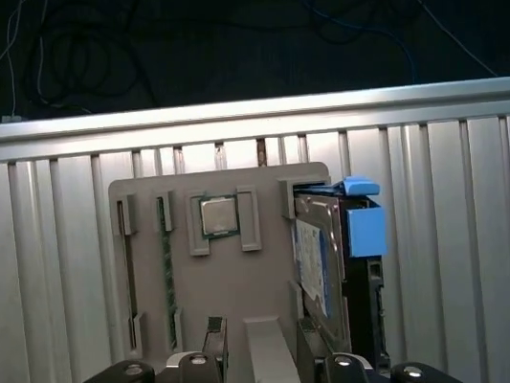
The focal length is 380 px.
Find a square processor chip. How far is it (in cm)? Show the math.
Position in the image: (216, 215)
Endpoints: (217, 196), (221, 236)
Size in the image = sqrt((221 - 217)^2 + (236 - 196)^2) = 40 px
True size ≈ 3.7 cm
Distance = focal length * true size / size in the image = 380 * 3.7 / 40 = 35.1 cm
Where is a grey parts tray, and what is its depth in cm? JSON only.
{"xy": [235, 285], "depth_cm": 35.5}
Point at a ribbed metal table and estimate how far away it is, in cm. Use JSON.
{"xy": [24, 271], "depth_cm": 36.1}
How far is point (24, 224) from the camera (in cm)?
36.0
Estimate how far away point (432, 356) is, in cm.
36.7
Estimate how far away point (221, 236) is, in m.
0.35
